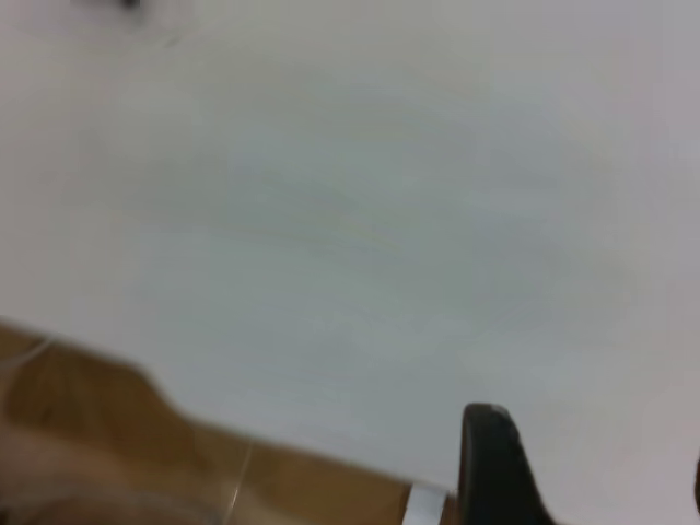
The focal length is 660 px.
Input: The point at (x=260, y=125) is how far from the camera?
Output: 51.7 cm
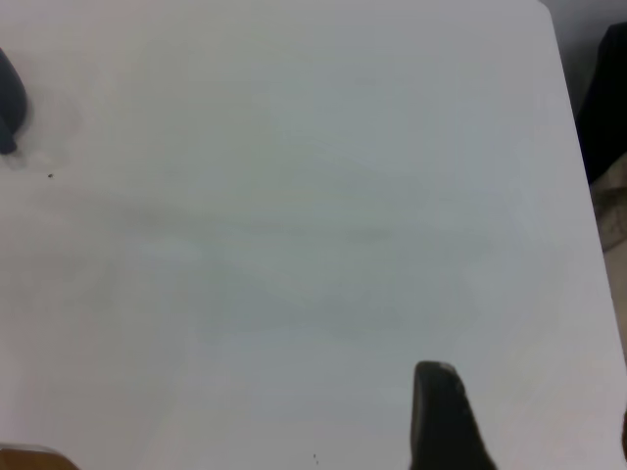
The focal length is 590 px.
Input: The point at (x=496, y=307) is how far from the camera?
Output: 51.8 cm
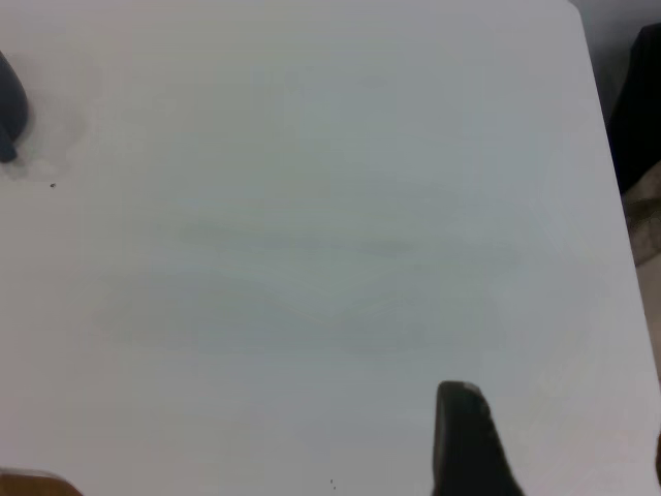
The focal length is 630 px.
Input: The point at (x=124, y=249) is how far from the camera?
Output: 53.4 cm
